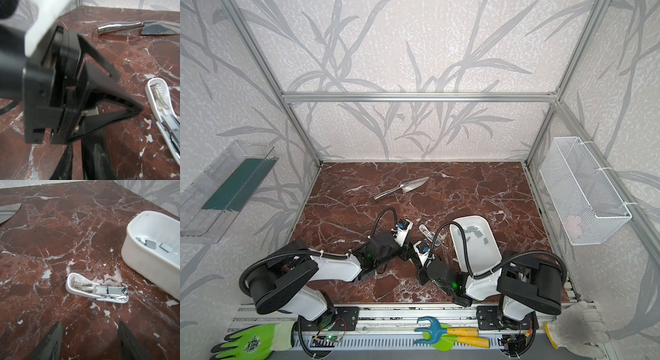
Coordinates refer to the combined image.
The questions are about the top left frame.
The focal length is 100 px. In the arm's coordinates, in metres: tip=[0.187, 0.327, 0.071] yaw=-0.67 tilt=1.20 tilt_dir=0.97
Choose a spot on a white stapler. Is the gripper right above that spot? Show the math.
White stapler: pixel (172, 124)
Spot straight below the gripper: (81, 148)
Error right in the image ≈ 0.118 m
Error up in the image ≈ 0.033 m
Image right, in the arm's axes = (cos(yaw), sin(yaw)) = (cos(-0.67), sin(-0.67)) = (0.784, -0.621)
Image up, in the arm's axes = (-sin(yaw), cos(yaw)) = (0.621, 0.784)
Move = error right × image right + error up × image up = 0.118 × (0.784, -0.621) + 0.033 × (0.621, 0.784) = (0.113, -0.047) m
New position = tip + move = (0.187, 0.327) + (0.113, -0.047) = (0.300, 0.280) m
Length of the move = √(0.113² + (-0.047)²) = 0.122 m
Lined up (within 0.02 m)? 0.122 ≥ 0.02, so no
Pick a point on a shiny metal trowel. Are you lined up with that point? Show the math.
Shiny metal trowel: pixel (144, 28)
Spot straight below the gripper: (81, 148)
Error right in the image ≈ 0.189 m
Error up in the image ≈ 0.306 m
Image right, in the arm's axes = (cos(yaw), sin(yaw)) = (cos(-0.67), sin(-0.67)) = (0.784, -0.621)
Image up, in the arm's axes = (-sin(yaw), cos(yaw)) = (0.621, 0.784)
Move = error right × image right + error up × image up = 0.189 × (0.784, -0.621) + 0.306 × (0.621, 0.784) = (0.338, 0.123) m
New position = tip + move = (0.187, 0.327) + (0.338, 0.123) = (0.525, 0.450) m
Length of the move = √(0.338² + 0.123²) = 0.360 m
Lined up (within 0.02 m)? 0.360 ≥ 0.02, so no
